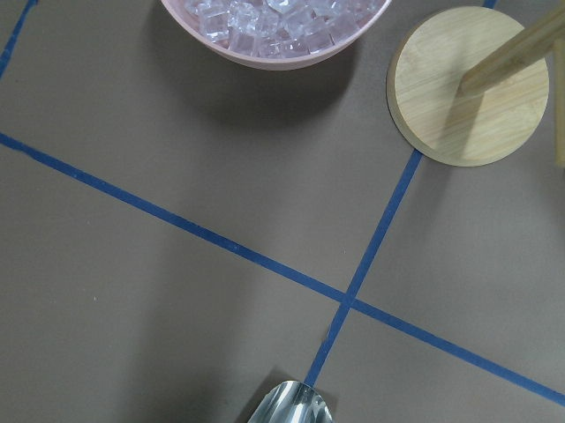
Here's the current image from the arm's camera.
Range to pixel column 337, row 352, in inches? Close to 15 in.
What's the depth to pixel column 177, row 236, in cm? I'd say 39 cm.
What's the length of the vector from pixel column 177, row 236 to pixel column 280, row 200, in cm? It comes to 10 cm.
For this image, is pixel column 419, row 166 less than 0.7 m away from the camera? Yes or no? Yes
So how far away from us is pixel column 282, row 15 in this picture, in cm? Close to 36 cm.
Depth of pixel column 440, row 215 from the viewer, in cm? Maybe 39 cm.
